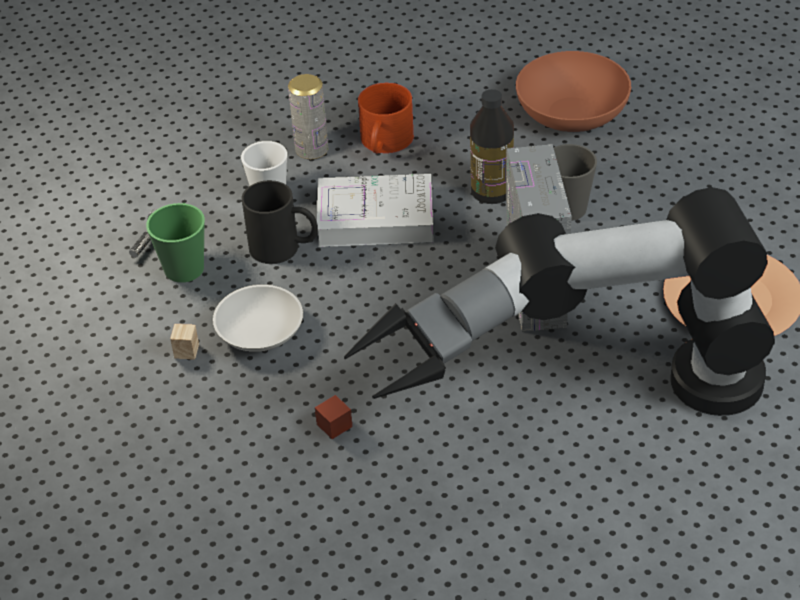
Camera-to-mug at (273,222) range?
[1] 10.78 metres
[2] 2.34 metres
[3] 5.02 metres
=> 2
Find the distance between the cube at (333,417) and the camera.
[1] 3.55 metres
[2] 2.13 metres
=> 2
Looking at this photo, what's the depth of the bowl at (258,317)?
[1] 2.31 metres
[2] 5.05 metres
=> 1
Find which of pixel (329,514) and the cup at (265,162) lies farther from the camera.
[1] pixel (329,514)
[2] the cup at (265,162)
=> 2
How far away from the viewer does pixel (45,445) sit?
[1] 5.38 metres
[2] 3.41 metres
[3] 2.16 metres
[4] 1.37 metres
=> 3
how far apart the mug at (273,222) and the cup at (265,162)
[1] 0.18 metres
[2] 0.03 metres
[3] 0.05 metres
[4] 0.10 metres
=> 1
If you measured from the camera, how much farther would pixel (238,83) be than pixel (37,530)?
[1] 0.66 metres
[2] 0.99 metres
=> 1
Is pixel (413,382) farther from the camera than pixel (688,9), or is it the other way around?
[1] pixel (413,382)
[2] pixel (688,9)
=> 2
